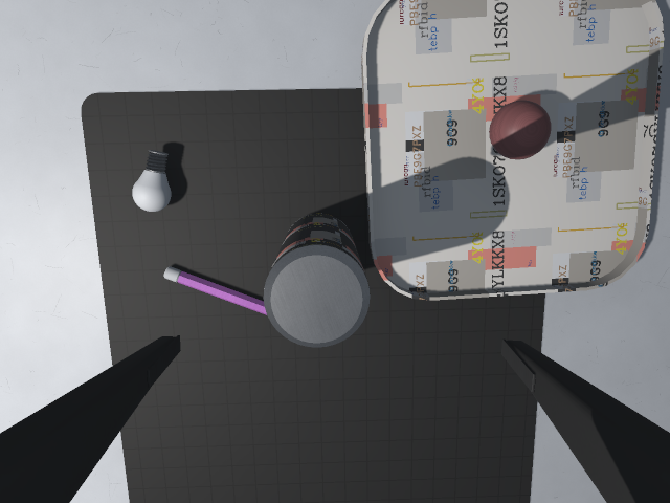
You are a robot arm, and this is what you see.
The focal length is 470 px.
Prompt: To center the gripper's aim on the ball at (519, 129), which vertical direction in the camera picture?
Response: up

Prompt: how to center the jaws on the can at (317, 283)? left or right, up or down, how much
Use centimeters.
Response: left by 1.1 centimetres, up by 0.2 centimetres

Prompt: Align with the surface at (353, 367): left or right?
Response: right

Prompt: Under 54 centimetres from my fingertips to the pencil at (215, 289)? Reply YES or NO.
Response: YES

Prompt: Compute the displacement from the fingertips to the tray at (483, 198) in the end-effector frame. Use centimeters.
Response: right by 10.7 centimetres, up by 3.1 centimetres, forward by 20.5 centimetres

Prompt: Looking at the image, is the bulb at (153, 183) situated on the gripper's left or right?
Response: left

